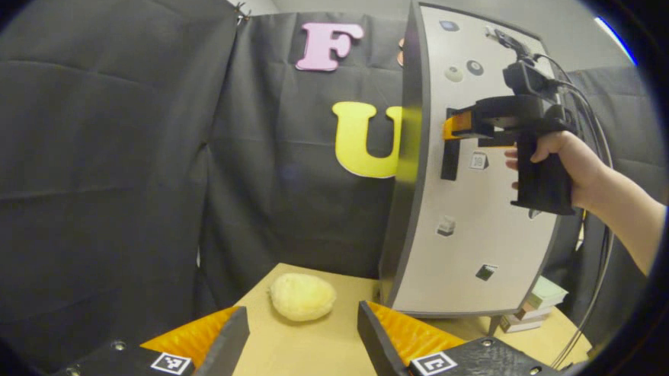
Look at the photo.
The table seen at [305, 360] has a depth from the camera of 433 mm.
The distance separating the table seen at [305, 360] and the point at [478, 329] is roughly 538 mm.
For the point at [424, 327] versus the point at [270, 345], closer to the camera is the point at [424, 327].
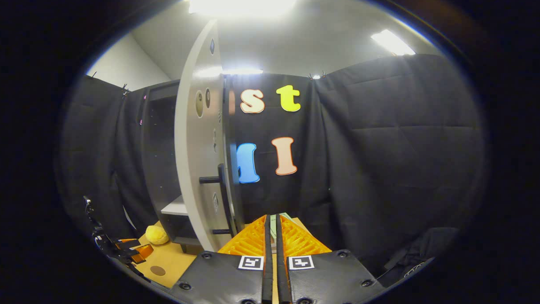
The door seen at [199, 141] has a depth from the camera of 171 mm.
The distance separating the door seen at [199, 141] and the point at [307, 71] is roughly 1468 mm.
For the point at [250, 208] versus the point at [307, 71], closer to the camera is the point at [250, 208].
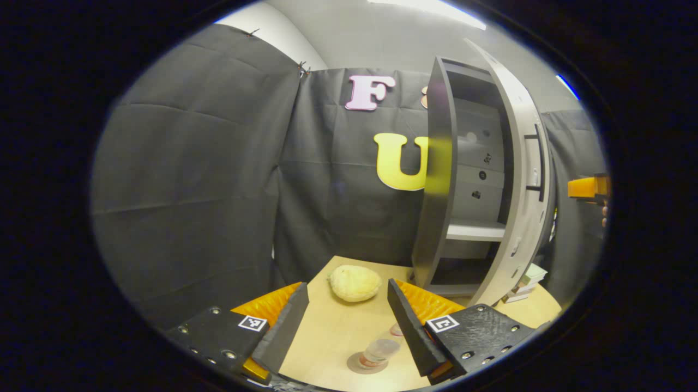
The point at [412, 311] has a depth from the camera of 83 mm.
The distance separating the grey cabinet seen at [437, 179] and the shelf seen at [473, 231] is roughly 227 mm.
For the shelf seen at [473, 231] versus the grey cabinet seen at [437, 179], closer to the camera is the shelf.
